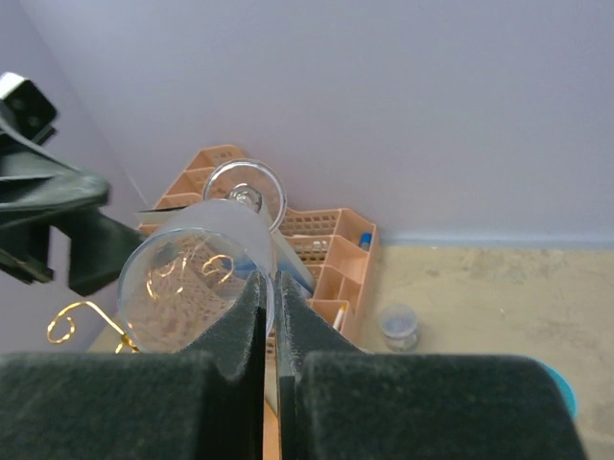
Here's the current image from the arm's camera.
Distance of point 489,182 from the lens?
Point 489,182 sits about 74.1 cm away.

Let me know the depth of point 322,304.
Maybe 69.2 cm.

Is the camera more than 150 cm away from point 462,49?
No

How much further from the camera does point 407,246 appear to be than point 214,39?
14.2 cm behind.

How far back from the lens is point 378,151?
Estimated at 76.7 cm.

Estimate the camera's range to point 544,121.
64.8 cm, roughly.

Give the 3D distance separating point 214,39 and point 378,151.
roughly 34.9 cm

